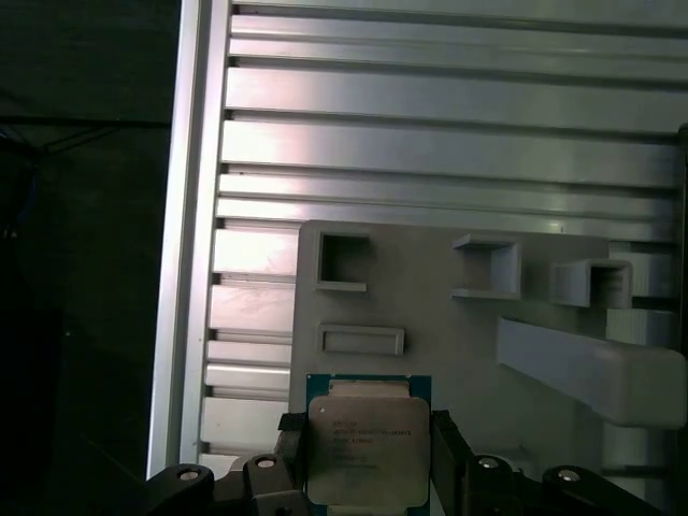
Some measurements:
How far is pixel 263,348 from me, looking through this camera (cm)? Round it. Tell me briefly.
Seen from the camera, pixel 263,348 lies at a depth of 30 cm.

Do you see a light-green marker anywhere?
No

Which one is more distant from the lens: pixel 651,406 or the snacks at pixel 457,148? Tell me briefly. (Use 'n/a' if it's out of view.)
n/a

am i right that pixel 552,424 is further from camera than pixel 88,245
No

